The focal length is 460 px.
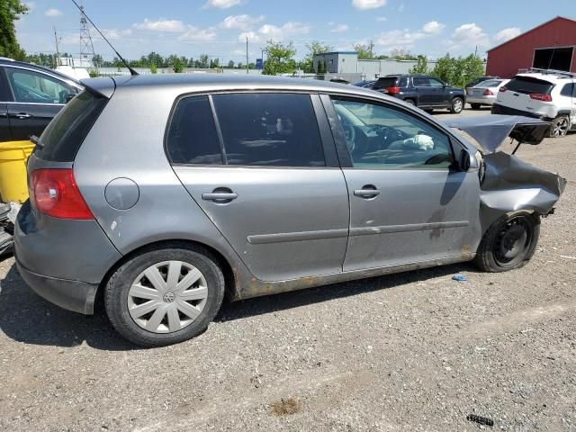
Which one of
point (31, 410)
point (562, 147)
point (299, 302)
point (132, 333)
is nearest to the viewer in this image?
point (31, 410)

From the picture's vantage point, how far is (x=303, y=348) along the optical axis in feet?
9.88

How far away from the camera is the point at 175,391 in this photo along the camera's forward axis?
2582 mm

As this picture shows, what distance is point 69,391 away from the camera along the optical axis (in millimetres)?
2555

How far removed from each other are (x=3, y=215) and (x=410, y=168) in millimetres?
3563

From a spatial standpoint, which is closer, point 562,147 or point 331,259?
point 331,259

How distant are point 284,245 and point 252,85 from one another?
1083mm

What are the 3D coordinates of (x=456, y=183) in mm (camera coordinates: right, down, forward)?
(1318, -257, 3617)

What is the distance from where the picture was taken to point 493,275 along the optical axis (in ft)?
13.6

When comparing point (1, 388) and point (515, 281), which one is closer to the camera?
point (1, 388)

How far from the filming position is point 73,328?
3166 mm

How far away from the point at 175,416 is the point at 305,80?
2336 mm

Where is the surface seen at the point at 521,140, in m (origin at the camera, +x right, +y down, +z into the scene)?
(2.49, -0.80, 4.93)

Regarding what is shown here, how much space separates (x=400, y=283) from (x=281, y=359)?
1.52 m

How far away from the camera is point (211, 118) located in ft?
9.53

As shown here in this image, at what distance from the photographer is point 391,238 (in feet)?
11.4

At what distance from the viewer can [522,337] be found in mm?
3195

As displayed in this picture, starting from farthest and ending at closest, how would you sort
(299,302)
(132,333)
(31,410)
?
1. (299,302)
2. (132,333)
3. (31,410)

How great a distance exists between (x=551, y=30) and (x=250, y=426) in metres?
37.3

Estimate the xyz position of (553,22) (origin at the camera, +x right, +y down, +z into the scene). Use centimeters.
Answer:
(1811, -1315, 3153)

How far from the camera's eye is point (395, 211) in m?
3.39

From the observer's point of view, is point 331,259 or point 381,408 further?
point 331,259

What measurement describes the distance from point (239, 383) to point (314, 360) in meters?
0.50
